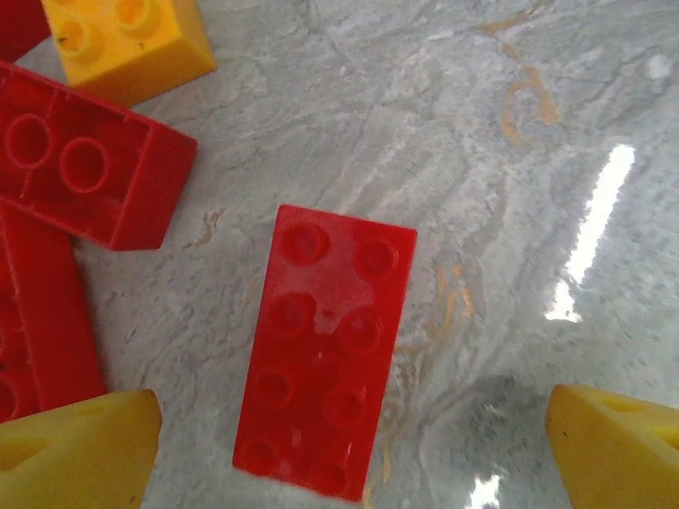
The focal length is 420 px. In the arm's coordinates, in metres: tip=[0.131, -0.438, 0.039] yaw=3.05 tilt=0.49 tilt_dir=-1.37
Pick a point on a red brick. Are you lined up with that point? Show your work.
Red brick: pixel (326, 360)
Going straight down, the gripper lands at: (350, 411)
Gap right in the image ≈ -0.005 m
Gap up in the image ≈ 0.012 m
Image right, in the arm's axes = (cos(yaw), sin(yaw)) = (cos(3.05), sin(3.05)) = (-0.996, 0.091)
Image up, in the arm's axes = (-sin(yaw), cos(yaw)) = (-0.091, -0.996)
Move = gap right * image right + gap up * image up = -0.005 * (-0.996, 0.091) + 0.012 * (-0.091, -0.996) = (0.004, -0.012) m
Target = tip + move = (0.131, -0.438) + (0.004, -0.012) = (0.135, -0.450) m
Distance to move = sqrt(0.004^2 + (-0.012)^2) = 0.013 m
Lined up (within 0.02 m)? 0.013 < 0.02, so yes
